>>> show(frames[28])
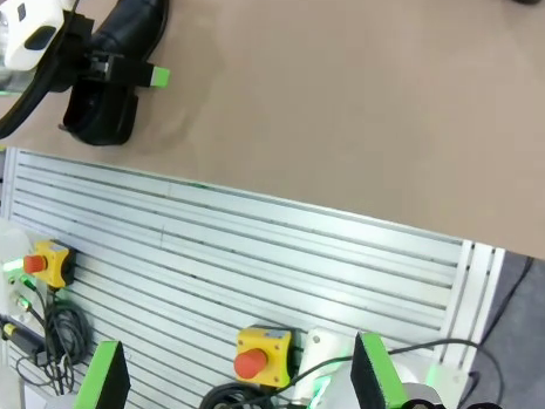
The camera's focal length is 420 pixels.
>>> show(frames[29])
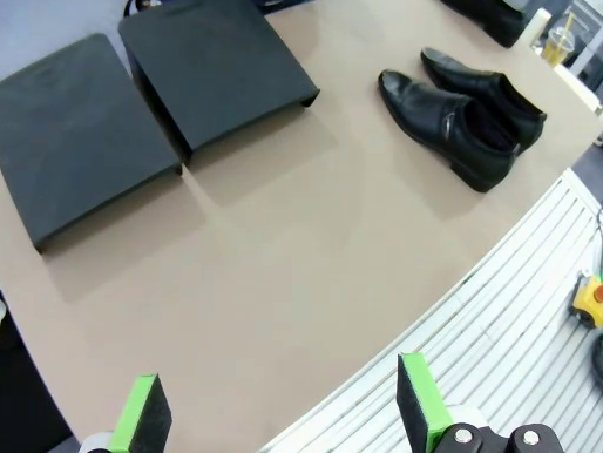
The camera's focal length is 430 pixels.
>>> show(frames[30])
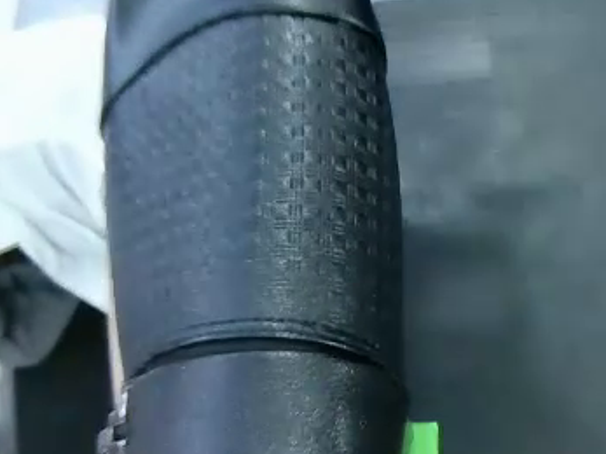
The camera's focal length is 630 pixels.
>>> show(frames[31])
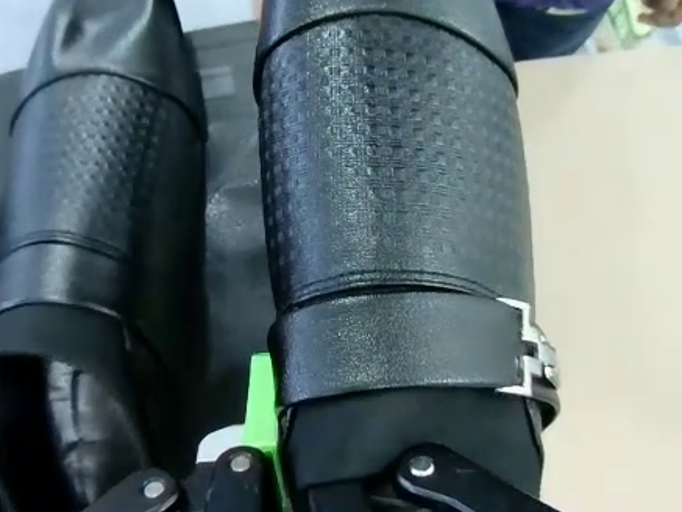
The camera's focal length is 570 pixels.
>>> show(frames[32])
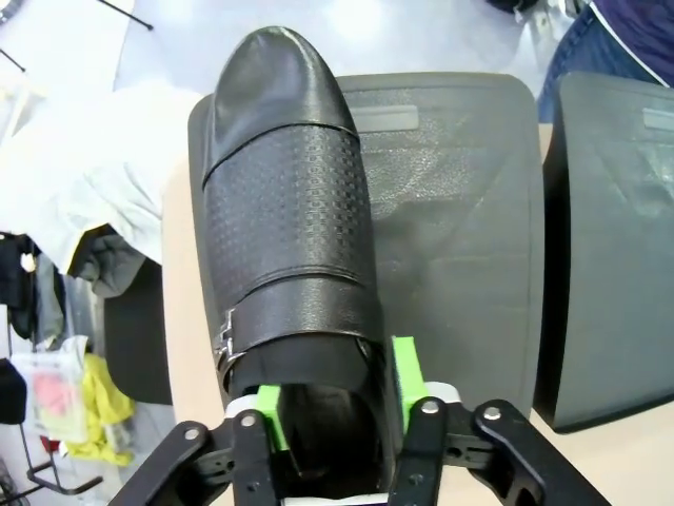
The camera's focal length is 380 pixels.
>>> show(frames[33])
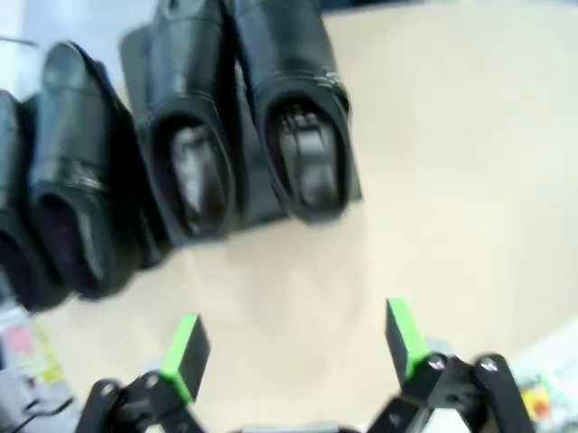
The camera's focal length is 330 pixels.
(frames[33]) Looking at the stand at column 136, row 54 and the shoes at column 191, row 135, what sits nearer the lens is the shoes.
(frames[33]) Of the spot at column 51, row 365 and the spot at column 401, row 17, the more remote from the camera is the spot at column 51, row 365.
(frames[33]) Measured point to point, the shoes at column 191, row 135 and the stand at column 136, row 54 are 0.15m apart.
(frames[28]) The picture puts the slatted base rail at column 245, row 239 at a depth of 0.66m.
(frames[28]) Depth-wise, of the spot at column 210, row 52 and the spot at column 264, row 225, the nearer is the spot at column 210, row 52.
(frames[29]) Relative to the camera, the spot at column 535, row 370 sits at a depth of 0.68m.
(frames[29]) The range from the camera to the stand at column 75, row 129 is 0.49m.
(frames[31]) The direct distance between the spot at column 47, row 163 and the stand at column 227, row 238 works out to 0.09m.
